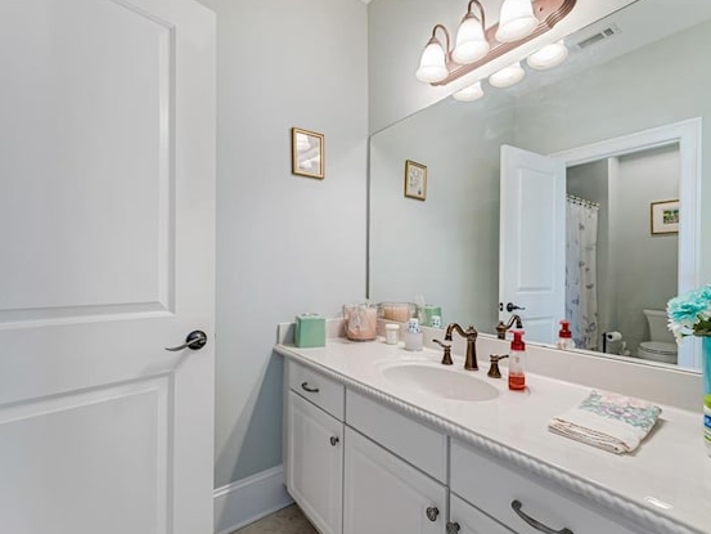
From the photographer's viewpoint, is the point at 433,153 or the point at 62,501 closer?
the point at 62,501

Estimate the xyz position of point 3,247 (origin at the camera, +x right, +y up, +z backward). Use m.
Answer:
(-0.89, 0.05, -0.89)

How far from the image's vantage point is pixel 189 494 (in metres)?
1.19

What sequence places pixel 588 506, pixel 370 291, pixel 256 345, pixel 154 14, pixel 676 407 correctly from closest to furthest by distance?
pixel 588 506
pixel 676 407
pixel 154 14
pixel 256 345
pixel 370 291

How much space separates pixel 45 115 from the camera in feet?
3.10

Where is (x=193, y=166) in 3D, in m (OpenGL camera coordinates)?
(-0.55, 0.34, -1.18)

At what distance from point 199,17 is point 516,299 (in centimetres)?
152

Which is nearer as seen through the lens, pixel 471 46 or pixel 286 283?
pixel 471 46

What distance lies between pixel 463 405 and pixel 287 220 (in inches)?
45.7

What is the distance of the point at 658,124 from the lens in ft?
3.06

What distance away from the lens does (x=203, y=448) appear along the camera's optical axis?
48.0 inches

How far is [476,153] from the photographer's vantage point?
1471 mm

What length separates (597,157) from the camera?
1.07 m

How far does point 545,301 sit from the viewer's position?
3.95 feet

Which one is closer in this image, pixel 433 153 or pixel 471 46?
pixel 471 46

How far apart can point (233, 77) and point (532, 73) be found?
4.06ft

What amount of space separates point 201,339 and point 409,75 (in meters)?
1.57

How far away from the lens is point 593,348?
106 centimetres

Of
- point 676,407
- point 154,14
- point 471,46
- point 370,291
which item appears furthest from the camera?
point 370,291

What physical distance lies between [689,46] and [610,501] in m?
1.14

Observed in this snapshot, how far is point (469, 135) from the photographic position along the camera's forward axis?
1.50m

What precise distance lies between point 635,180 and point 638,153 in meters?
0.08

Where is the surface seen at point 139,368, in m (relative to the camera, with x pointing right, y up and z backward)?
(-0.66, -0.31, -1.08)
